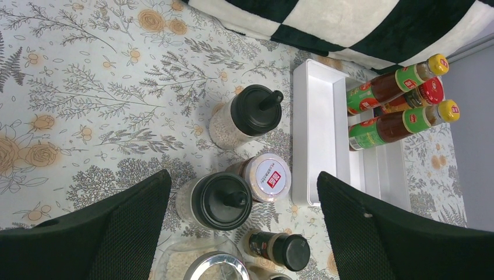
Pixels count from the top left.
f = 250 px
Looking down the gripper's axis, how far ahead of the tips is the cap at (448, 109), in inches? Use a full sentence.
The cap at (448, 109) lies ahead of the gripper tips, along the gripper axis, by 7 in.

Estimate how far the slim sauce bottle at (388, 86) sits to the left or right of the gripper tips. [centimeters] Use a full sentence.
The sideways correction needed to align the end effector with the slim sauce bottle at (388, 86) is 25 cm right.

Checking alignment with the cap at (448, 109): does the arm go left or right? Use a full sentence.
For alignment with the cap at (448, 109), the direction of travel is right.

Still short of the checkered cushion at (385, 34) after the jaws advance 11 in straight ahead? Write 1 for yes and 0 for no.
1

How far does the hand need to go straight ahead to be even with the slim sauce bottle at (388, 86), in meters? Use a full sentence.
The approach-axis offset between the TCP and the slim sauce bottle at (388, 86) is 0.28 m.

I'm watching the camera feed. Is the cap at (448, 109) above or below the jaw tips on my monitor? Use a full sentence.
The cap at (448, 109) appears above the jaw tips in the image.

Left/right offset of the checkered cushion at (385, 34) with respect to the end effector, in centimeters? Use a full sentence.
The sideways correction needed to align the end effector with the checkered cushion at (385, 34) is 25 cm right.

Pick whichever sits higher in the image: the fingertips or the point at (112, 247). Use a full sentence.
In the image, the fingertips appear higher than the point at (112, 247).

